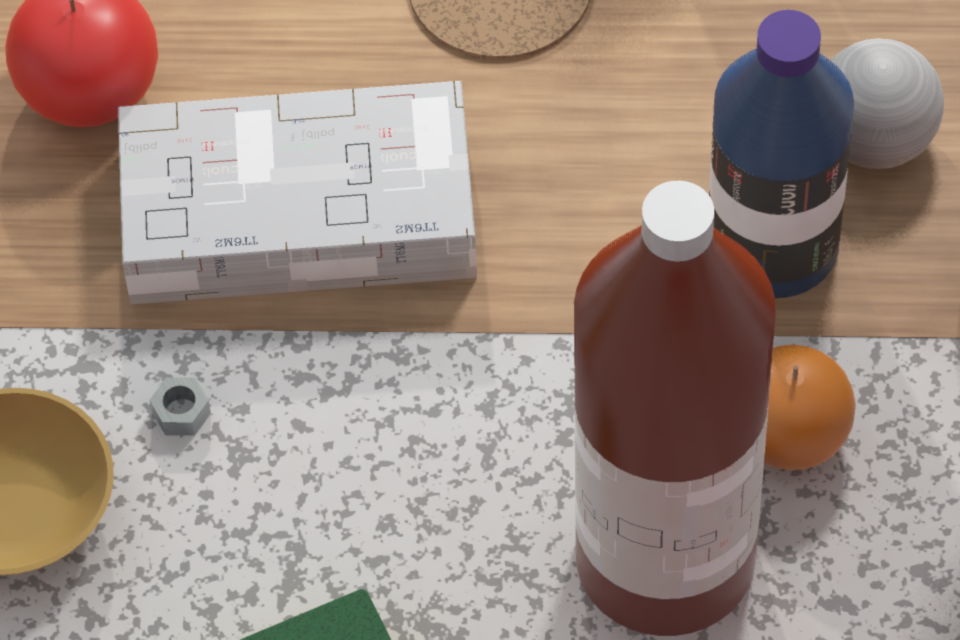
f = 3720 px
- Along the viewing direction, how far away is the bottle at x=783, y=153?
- Roughly 5.9 feet.
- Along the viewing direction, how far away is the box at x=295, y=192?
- Roughly 6.2 feet.
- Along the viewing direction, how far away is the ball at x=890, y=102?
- Roughly 6.2 feet.
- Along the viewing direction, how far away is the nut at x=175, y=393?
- Roughly 6.1 feet.
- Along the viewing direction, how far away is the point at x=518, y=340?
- Roughly 6.2 feet.
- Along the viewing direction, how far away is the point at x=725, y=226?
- Roughly 6.1 feet.
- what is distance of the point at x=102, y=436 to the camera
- I'd say 6.0 feet.
